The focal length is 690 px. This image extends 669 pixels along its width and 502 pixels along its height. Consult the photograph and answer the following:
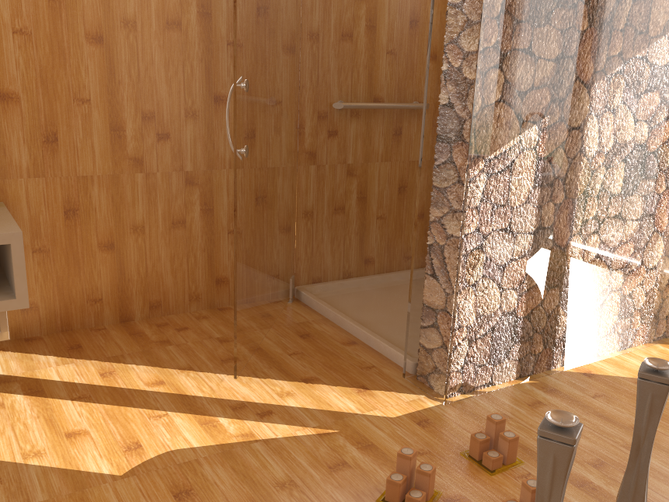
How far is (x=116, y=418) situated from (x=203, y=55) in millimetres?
1540

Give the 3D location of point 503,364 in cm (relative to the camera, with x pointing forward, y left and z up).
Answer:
(254, -63, -42)

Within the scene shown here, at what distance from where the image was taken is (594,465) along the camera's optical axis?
2.09 m

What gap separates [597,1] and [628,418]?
144cm

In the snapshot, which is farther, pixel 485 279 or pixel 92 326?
pixel 92 326

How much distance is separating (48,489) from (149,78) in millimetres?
1663

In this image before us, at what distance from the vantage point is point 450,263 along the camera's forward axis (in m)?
2.32

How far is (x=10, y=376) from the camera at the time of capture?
8.26 feet

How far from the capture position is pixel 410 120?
358 centimetres

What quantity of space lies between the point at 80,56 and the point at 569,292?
209cm

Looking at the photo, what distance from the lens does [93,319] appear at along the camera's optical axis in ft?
9.78

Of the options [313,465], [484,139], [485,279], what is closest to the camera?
[313,465]

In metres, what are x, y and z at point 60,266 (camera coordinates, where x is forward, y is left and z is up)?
(2.85, 1.12, -0.06)

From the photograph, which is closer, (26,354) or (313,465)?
(313,465)

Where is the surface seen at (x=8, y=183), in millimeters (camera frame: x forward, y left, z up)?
(2679, 1250, 257)

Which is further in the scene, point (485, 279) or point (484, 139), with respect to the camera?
point (485, 279)

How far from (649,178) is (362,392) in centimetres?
141

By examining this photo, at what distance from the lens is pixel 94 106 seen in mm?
2768

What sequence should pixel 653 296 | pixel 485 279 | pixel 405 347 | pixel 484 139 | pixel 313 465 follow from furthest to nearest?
pixel 653 296 > pixel 405 347 > pixel 485 279 > pixel 484 139 > pixel 313 465

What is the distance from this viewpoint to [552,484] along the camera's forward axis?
1.41 meters

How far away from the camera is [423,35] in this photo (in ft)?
11.4

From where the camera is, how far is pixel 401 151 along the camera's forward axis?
3596mm

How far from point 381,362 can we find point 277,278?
0.62m
